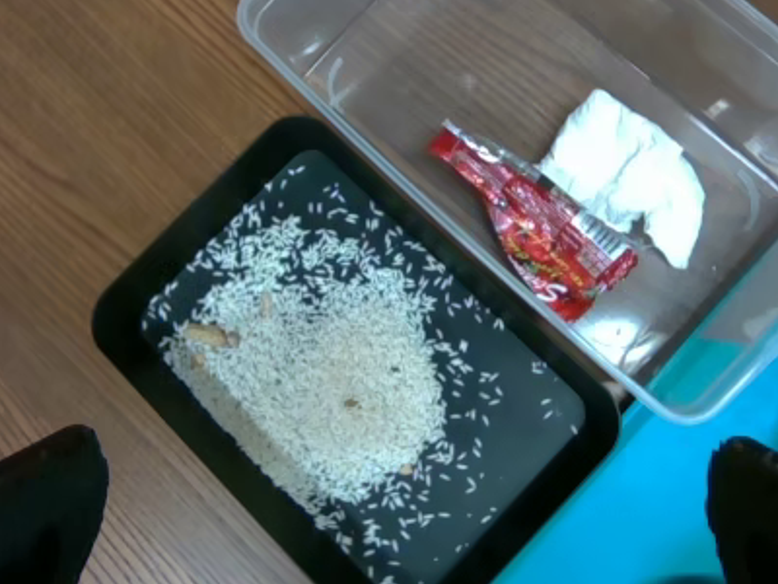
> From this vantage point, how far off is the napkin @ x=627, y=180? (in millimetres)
368 millimetres.
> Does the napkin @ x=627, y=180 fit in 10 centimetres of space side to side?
Yes.
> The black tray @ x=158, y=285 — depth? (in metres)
0.410 metres.
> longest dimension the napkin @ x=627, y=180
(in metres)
0.100 metres.
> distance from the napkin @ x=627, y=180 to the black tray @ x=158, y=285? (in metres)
0.300 metres.
